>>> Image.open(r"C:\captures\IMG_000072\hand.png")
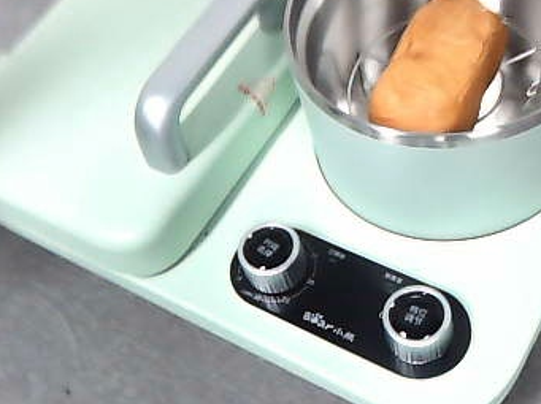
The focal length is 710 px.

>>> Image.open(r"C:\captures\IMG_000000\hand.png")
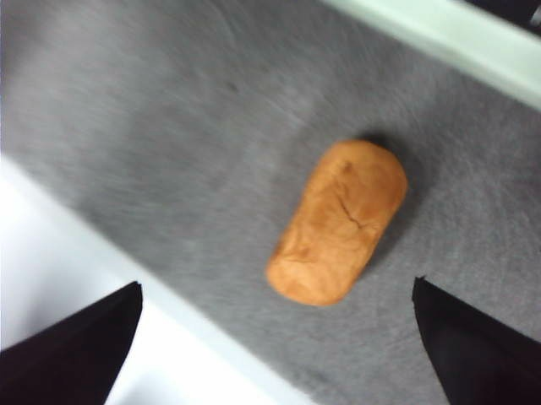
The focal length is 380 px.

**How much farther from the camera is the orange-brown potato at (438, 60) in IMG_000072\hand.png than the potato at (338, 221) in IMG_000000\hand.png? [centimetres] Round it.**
15 centimeters

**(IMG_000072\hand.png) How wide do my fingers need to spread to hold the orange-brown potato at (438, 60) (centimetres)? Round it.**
5 centimeters

